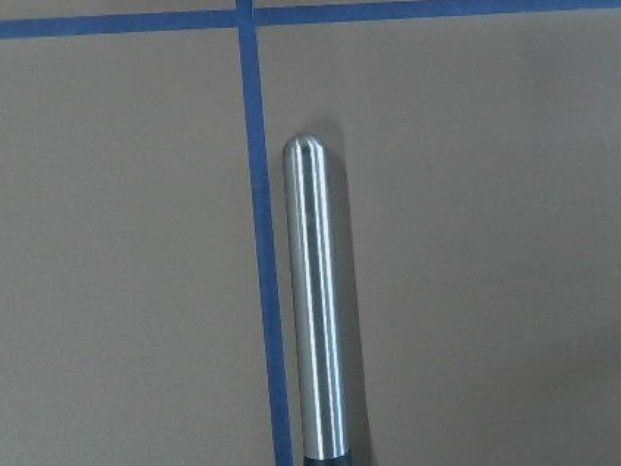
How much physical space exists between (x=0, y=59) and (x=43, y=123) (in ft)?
0.132

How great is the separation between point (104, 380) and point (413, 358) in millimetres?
171

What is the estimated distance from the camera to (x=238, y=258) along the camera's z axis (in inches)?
15.10

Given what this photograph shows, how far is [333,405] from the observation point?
37.0 cm

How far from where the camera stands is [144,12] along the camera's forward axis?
1.234 ft

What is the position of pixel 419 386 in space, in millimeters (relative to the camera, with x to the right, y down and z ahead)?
(63, 88, 391)

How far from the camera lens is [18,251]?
37.8 cm

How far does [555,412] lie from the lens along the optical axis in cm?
39.5

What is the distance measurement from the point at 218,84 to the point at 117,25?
0.062 m

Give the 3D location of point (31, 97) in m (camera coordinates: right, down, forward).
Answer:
(-0.149, -0.073, 0.375)

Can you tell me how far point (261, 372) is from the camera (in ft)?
1.268

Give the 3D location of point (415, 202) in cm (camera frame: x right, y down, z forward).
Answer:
(6.0, -1.7, 38.7)

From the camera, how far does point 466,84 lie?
0.386 meters

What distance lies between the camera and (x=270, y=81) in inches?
15.00

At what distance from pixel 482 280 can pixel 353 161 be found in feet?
0.334

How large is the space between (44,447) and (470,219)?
0.873 ft

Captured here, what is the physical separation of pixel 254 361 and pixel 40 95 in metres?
0.184

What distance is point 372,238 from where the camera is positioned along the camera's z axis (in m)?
0.387
